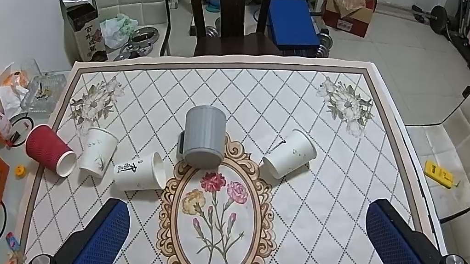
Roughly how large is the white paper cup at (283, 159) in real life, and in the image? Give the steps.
Real span ≈ 10.3 cm
Edge pixels: (269, 171), (310, 138)
Span in pixels = √((310 - 269)² + (171 - 138)²) = 53 px
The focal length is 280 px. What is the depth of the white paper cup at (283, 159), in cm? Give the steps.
Distance = focal length · real span / span in pixels = 280 · 10.3 / 53 = 54.4 cm
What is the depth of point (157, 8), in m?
1.356
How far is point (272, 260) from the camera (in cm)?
46.6
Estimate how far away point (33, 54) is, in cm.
83.6
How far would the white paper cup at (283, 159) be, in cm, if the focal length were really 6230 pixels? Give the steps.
Distance = focal length · real span / span in pixels = 6230 · 10.3 / 53 = 1210.7 cm
